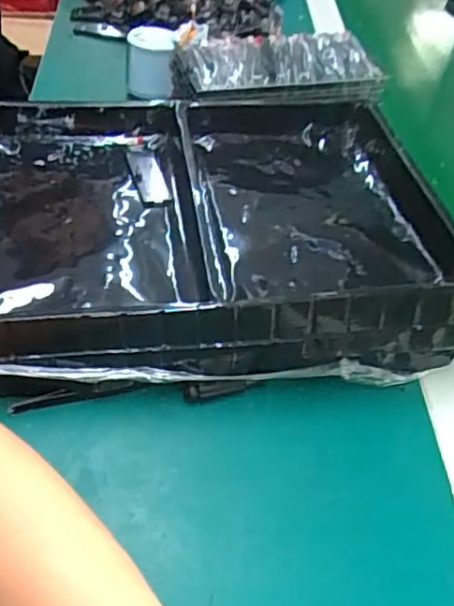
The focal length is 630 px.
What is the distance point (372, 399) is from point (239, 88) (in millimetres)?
333

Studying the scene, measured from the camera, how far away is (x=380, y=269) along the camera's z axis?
494 millimetres

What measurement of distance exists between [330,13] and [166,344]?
894 millimetres

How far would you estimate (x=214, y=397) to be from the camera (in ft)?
1.452

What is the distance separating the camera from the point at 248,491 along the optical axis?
396mm

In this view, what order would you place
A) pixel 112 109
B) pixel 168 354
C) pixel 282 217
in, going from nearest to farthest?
pixel 168 354
pixel 282 217
pixel 112 109

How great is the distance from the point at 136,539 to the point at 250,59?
497mm

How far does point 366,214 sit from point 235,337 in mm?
190

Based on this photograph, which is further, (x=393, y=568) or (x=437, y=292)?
(x=437, y=292)

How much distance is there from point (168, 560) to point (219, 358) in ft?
0.447

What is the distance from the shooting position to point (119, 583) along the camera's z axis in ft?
0.947

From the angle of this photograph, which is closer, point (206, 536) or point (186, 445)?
point (206, 536)

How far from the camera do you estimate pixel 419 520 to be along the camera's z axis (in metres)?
0.409

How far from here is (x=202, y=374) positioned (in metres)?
0.430

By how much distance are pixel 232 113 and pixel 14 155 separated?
0.205m

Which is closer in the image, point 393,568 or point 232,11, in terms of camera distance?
point 393,568

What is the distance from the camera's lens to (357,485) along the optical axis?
0.415m

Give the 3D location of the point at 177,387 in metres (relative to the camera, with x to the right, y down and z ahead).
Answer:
(-0.035, 0.059, 0.437)

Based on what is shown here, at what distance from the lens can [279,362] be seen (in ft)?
1.441

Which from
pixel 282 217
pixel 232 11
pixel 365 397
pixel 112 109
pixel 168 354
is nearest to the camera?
pixel 168 354

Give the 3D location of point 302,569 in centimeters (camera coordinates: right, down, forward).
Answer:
(4.6, 16.0, 36.7)

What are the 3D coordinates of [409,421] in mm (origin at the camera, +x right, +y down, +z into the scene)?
(131, 86, 461)

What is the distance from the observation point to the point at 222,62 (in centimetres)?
66.9
